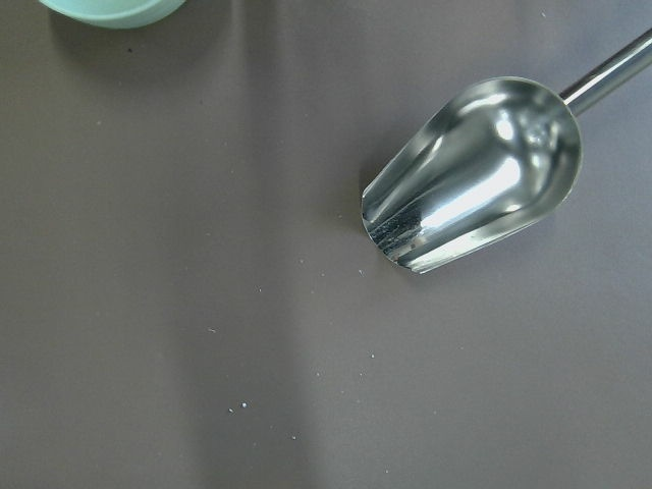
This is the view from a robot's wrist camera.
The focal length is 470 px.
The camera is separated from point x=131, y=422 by 355 millimeters.
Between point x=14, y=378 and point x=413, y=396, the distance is 301 millimeters.
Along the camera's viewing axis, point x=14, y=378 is 357 millimeters out.
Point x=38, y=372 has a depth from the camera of 356 millimeters.
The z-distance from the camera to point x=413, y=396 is 347 millimeters.
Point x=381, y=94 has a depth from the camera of 340 millimeters.
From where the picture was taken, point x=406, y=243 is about 332 millimeters away.
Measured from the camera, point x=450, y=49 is 337 millimeters away.
